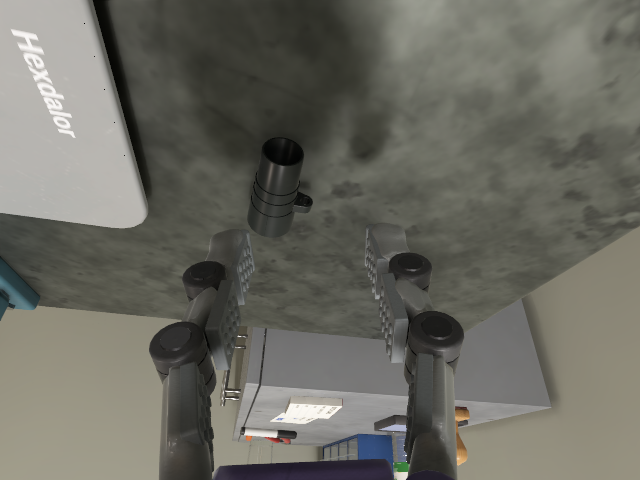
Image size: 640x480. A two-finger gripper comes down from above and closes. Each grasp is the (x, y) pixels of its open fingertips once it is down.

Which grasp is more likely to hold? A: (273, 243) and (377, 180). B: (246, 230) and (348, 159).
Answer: B

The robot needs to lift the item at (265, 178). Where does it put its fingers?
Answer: [[230, 170], [335, 192]]

